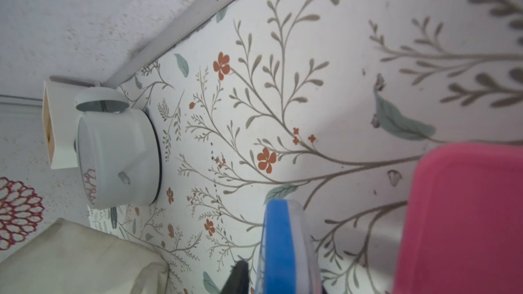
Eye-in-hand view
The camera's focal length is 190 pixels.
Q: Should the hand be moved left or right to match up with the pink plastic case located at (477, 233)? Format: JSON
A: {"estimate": "right"}
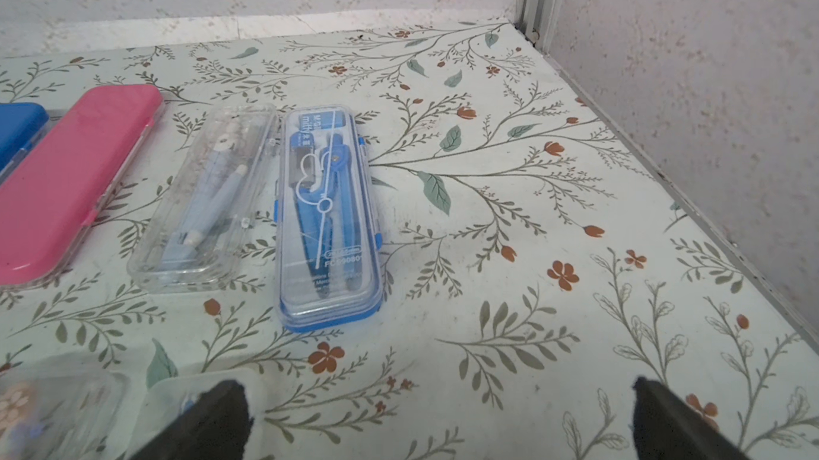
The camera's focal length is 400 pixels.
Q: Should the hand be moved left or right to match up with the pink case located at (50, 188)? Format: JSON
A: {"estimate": "left"}
